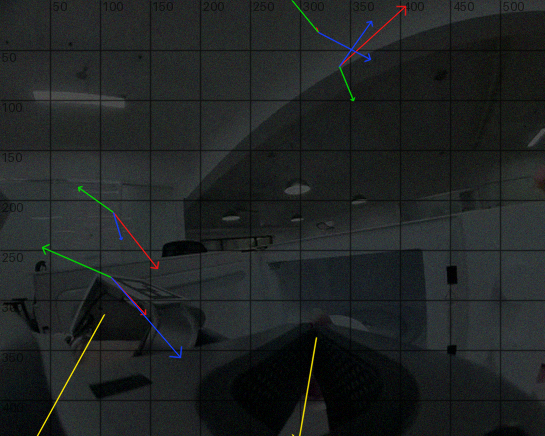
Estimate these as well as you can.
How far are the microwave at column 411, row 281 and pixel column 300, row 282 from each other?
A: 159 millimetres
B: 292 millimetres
B: 292 millimetres
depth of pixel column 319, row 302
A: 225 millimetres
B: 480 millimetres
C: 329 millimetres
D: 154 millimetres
B: 480 millimetres
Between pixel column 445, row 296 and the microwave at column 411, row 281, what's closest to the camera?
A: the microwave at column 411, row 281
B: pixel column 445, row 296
B: pixel column 445, row 296
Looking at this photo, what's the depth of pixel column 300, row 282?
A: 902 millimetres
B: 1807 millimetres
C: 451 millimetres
C: 451 millimetres
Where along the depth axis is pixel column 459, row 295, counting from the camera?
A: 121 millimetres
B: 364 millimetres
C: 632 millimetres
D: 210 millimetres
A: 121 millimetres
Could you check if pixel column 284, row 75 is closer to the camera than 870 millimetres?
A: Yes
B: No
B: No
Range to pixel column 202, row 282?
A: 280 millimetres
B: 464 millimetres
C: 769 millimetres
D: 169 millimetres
A: 280 millimetres
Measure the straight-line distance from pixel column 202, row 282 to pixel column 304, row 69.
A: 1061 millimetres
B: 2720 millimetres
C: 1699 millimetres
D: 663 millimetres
C: 1699 millimetres
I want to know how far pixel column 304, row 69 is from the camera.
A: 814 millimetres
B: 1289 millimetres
B: 1289 millimetres
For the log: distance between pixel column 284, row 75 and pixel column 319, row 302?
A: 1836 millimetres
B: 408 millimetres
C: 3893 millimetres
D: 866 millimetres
A: 1836 millimetres
